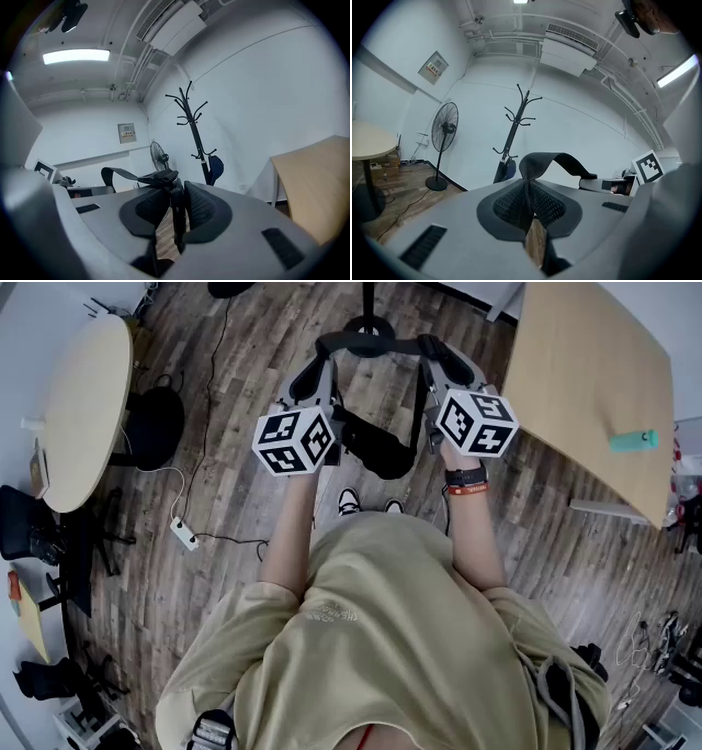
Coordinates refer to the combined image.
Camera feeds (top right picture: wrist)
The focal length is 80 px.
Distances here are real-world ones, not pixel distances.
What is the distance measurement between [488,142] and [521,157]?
2.104 ft

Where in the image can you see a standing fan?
[443, 134]

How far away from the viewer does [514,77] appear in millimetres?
1581

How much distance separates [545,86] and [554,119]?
0.776 meters

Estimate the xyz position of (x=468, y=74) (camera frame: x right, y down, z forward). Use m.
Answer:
(-1.513, -1.690, 1.552)

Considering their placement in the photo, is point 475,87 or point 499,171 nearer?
point 499,171

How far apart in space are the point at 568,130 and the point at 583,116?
21.09 inches

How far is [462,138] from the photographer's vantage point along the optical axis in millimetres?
1363

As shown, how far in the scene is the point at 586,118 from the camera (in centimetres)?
153.2

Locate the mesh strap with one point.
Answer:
[533, 164]

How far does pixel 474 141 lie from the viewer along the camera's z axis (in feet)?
4.491

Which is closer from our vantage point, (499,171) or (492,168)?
(499,171)

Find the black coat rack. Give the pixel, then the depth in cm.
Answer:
(515, 123), 82.1 cm

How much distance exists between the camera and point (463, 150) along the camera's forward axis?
4.395 ft

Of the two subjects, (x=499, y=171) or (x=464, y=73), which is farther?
(x=464, y=73)

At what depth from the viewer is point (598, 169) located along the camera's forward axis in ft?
4.605

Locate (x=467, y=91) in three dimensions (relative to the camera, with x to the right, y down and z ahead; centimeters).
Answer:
(-136.6, -109.6, 149.0)

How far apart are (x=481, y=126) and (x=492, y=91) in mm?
781

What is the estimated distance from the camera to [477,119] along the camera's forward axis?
1.422 meters

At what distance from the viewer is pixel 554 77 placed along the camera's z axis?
1628 mm
